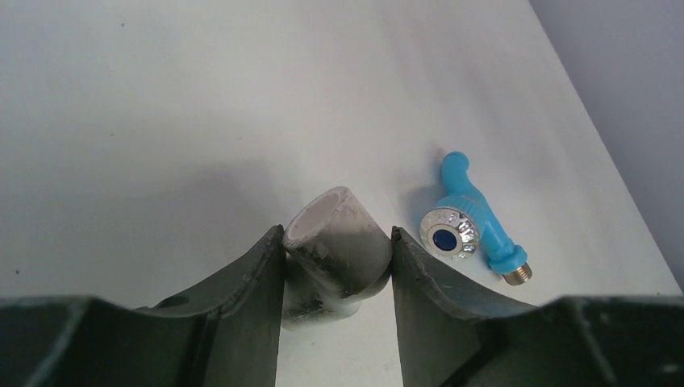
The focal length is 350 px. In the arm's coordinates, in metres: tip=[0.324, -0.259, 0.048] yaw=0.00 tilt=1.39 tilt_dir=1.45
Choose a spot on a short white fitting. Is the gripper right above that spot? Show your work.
Short white fitting: at (327, 222)
Where the gripper would land: (340, 235)
Gap right in the picture ≈ -0.020 m
Gap up in the picture ≈ -0.005 m (measured in the arm's xy plane; from this camera angle, the point appears above the landing spot)
Picture right, in the arm's axes = (cos(yaw), sin(yaw)) = (cos(0.00), sin(0.00)) = (1.000, 0.000)
Picture up, in the arm's axes = (-sin(yaw), cos(yaw)) = (0.000, 1.000)
Move = gap right × picture right + gap up × picture up = -0.020 × (1.000, 0.000) + (-0.005) × (0.000, 1.000) = (-0.020, -0.005) m
New position = tip + move = (0.324, -0.259) + (-0.020, -0.005) = (0.304, -0.264) m
Distance to move = √((-0.020)² + (-0.005)²) = 0.021 m
Lined up (within 0.02 m)? 0.021 ≥ 0.02, so no
